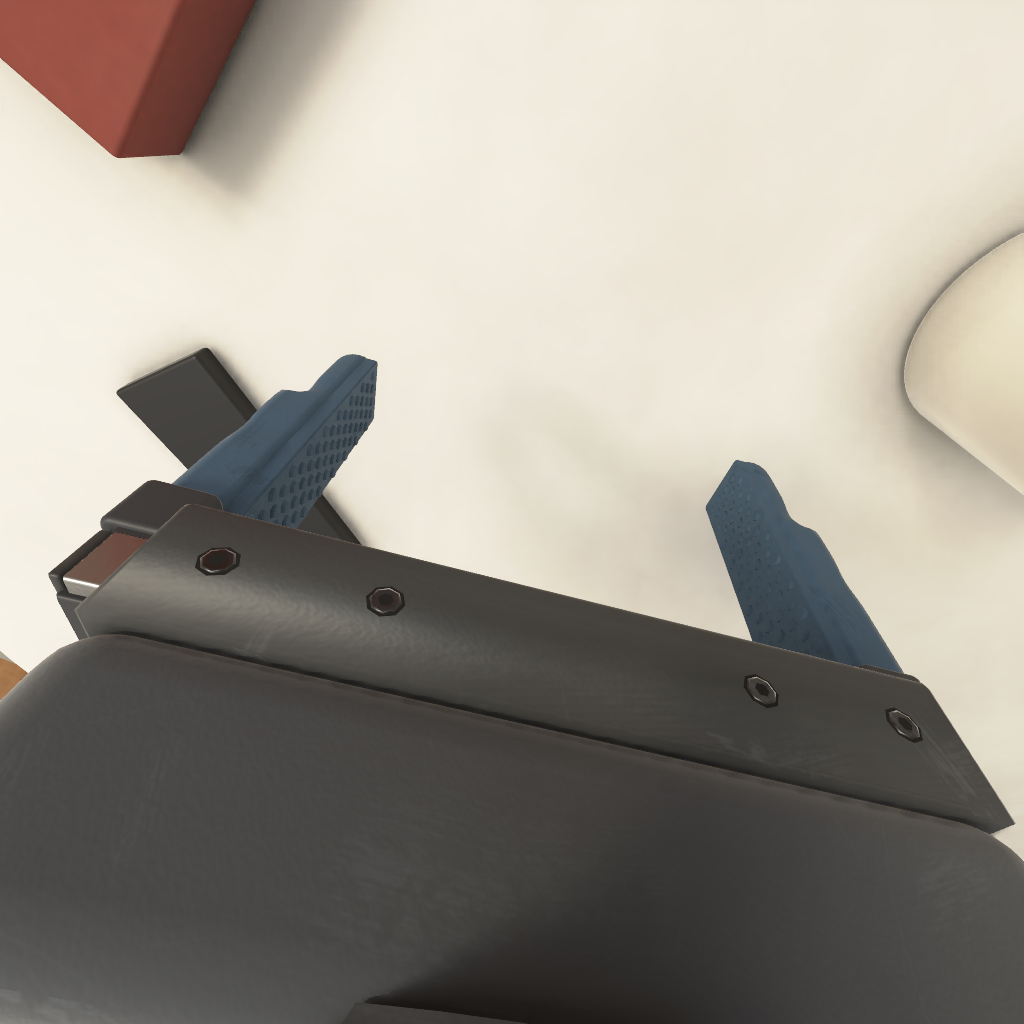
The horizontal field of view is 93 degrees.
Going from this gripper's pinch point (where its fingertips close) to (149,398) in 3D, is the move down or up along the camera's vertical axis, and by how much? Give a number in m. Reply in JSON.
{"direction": "up", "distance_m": 0.030}

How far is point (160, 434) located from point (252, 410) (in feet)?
0.15

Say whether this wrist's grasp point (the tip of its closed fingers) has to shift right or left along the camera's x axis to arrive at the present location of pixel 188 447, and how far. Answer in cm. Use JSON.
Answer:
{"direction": "left", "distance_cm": 17.3}

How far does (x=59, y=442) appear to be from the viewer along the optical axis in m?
0.26

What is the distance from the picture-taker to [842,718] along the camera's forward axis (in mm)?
64

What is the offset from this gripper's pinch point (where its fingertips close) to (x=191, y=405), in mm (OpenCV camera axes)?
(-162, -27, 75)

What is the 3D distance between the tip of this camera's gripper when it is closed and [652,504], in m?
0.13

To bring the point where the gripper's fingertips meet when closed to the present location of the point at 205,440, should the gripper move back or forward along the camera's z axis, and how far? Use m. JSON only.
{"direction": "forward", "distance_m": 0.086}

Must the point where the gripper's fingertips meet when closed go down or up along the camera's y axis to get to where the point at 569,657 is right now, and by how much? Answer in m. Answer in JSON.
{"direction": "down", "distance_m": 0.041}

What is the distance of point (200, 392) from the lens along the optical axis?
22.1cm

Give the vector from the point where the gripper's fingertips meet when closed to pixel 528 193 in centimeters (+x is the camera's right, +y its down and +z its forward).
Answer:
(-0.6, -9.5, 2.8)

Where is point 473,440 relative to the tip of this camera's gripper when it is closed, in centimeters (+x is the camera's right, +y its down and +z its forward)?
(-3.2, -1.3, 9.3)

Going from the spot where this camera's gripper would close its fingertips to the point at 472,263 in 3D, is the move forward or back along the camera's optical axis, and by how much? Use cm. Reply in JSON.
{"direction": "forward", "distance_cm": 4.3}

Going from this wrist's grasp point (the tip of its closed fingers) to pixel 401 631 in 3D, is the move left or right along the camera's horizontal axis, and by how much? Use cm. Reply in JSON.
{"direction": "left", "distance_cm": 2.6}

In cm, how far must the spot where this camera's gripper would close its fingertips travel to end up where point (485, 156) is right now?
10.9

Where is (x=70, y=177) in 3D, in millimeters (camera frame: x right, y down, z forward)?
(-166, -126, 181)

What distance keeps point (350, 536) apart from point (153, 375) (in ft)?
0.39

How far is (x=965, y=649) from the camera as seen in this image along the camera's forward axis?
32.8 cm

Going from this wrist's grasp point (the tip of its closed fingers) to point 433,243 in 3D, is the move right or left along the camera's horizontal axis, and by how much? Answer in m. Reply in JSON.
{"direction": "left", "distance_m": 0.043}

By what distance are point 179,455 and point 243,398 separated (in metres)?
0.05
